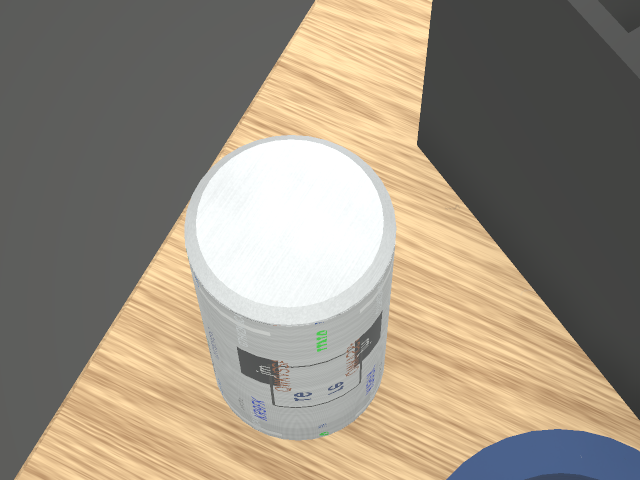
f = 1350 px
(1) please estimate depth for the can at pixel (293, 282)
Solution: It's about 40.8 cm away.
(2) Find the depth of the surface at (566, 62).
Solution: Roughly 41.5 cm.
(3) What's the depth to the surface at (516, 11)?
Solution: Roughly 42.6 cm.
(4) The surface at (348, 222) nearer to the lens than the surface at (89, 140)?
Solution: yes
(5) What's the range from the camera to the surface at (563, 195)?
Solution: It's 46.8 cm away.
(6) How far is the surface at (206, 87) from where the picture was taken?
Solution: Maybe 148.2 cm.
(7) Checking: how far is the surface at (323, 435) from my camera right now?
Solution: Maybe 50.8 cm.
